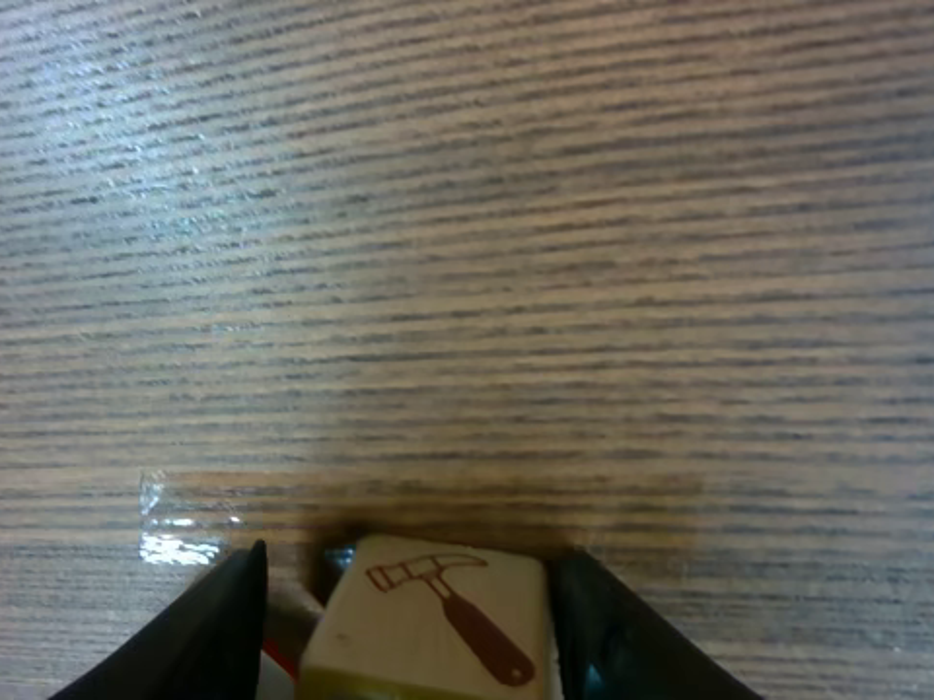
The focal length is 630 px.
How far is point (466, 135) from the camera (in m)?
0.085
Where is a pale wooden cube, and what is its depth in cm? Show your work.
Position in the image: (432, 630)
Endpoints: (323, 617), (547, 617)
Size in the image = 547 - 323 = 224 px
Actual size ≈ 3.0 cm
Distance from the camera = focal length × actual size / size in the image = 630 × 3.0 / 224 = 8.4 cm
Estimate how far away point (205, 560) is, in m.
0.110
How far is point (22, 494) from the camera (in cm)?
11.5
